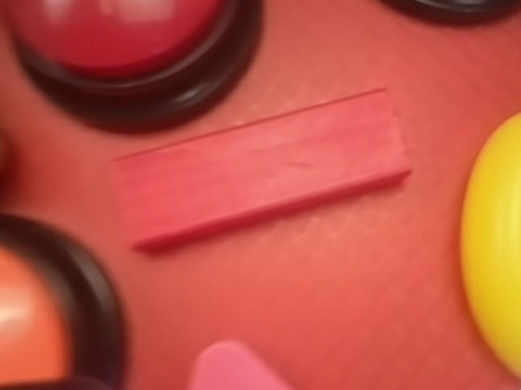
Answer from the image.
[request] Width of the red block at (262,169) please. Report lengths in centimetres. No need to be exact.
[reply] 3 cm
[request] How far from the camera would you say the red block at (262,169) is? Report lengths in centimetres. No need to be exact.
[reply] 17 cm
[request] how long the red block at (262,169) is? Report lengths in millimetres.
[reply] 91 mm
